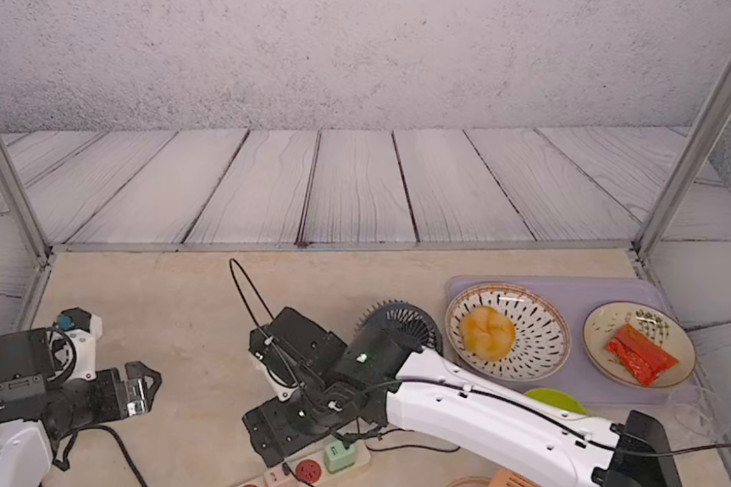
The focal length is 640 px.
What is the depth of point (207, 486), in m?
0.914
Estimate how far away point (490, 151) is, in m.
1.112
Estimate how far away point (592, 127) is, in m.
1.077
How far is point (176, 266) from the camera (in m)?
1.215
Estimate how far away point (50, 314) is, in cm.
114.5
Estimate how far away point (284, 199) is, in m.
1.190
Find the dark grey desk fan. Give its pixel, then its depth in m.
(413, 325), 0.970 m
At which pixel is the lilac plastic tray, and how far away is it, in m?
(579, 297), 1.120 m
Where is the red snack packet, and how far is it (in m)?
(628, 348), 1.042 m
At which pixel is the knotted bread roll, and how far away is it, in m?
(488, 333), 1.054 m
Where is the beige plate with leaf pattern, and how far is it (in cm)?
(640, 344), 106.0 cm
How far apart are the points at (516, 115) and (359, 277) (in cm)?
38.9
